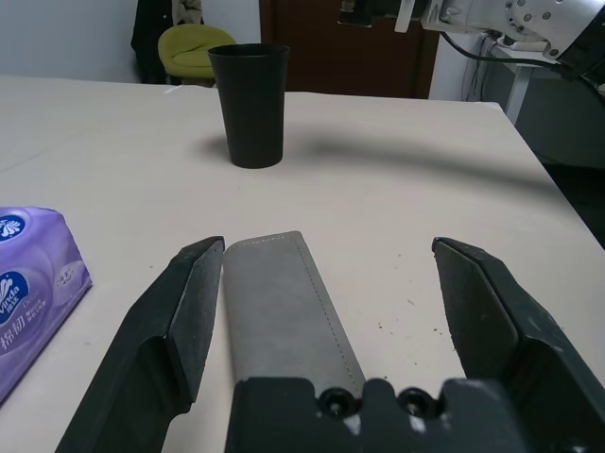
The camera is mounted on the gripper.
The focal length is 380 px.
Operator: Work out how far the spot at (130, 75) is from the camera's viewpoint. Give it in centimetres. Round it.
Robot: 196 cm
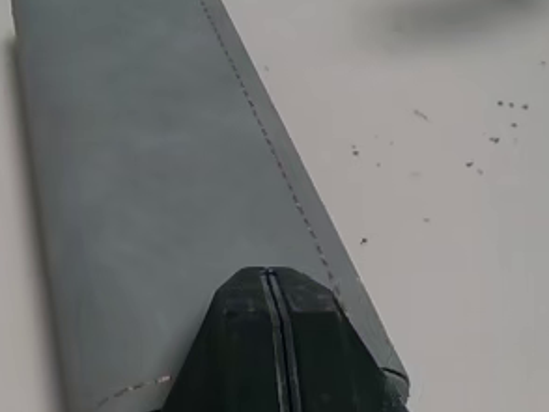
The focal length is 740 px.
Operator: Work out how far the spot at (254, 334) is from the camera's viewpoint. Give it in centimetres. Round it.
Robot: 10 cm
